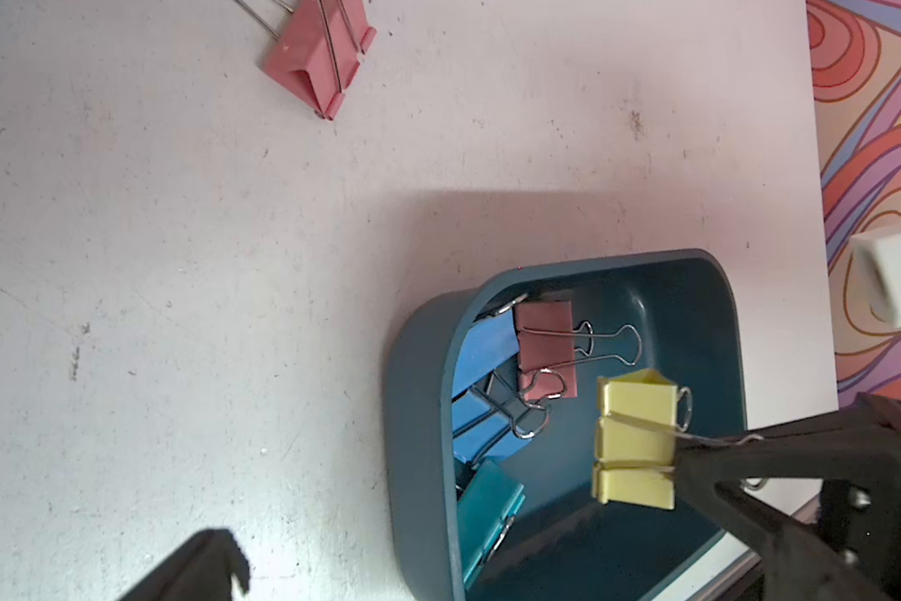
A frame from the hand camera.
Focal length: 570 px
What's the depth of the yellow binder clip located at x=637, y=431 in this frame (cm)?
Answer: 25.2 cm
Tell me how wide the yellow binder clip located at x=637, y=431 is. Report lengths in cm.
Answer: 3.5 cm
